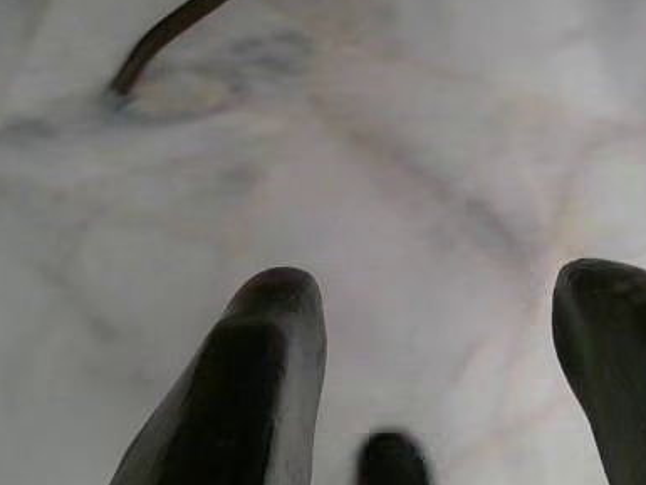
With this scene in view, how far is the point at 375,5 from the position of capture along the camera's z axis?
80.2cm

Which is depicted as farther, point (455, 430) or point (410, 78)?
point (410, 78)

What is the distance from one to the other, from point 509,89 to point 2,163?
23.87 inches

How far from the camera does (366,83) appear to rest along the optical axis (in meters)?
0.769

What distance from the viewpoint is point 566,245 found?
2.164 ft

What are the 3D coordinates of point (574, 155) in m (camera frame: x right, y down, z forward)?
(0.264, -0.092, 0.690)

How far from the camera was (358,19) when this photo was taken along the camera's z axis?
2.621 feet

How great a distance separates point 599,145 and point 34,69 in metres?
0.674

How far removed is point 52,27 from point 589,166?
2.173 feet

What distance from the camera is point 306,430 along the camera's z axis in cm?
7.8

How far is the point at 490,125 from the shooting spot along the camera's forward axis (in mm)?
721

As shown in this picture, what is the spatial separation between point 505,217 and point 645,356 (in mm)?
630

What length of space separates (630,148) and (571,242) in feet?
0.407

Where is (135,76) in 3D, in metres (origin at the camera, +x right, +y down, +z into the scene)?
(-0.211, -0.187, 0.772)

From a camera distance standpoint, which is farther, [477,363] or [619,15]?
[619,15]

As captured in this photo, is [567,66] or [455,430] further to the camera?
[567,66]

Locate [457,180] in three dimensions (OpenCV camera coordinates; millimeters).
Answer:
(141, -65, 702)

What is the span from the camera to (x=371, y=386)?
657 millimetres

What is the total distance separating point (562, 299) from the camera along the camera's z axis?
0.319ft

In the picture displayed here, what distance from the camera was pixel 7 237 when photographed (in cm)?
82.0
